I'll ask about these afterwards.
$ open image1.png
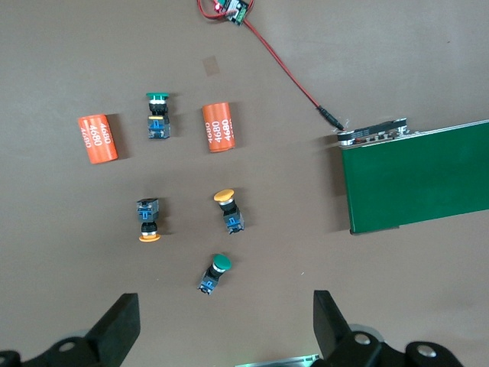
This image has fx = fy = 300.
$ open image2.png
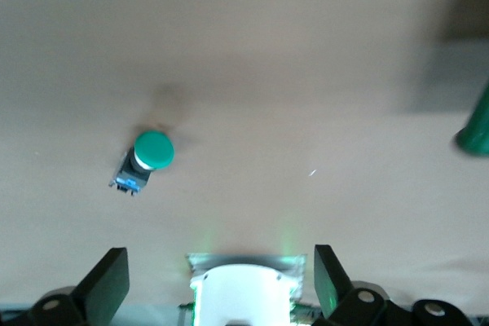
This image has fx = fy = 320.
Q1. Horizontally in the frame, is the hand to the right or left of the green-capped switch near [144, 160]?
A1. right

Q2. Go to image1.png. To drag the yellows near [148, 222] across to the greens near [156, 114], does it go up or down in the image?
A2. up

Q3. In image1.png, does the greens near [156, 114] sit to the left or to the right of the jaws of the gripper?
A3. left

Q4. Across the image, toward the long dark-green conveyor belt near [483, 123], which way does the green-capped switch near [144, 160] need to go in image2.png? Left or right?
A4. right

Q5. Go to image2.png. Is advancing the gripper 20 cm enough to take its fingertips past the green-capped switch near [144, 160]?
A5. yes

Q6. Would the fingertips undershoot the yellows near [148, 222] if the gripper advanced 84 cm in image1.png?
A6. no

